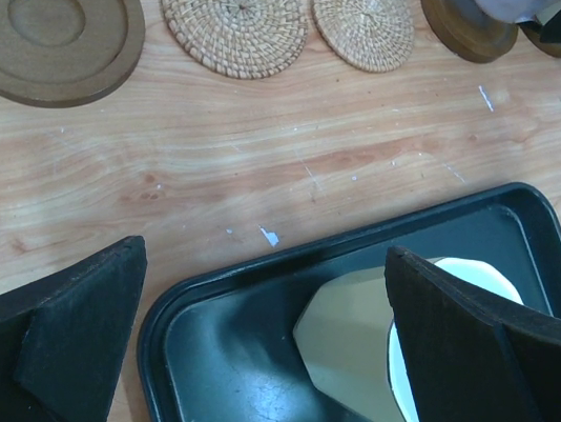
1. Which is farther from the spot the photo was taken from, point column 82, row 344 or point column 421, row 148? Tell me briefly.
It would be point column 421, row 148.
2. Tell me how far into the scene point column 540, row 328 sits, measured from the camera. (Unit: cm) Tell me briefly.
Its depth is about 7.7 cm.
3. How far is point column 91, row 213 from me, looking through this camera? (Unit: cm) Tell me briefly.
About 22.8 cm.
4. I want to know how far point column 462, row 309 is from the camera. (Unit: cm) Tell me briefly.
Its depth is about 9.1 cm.
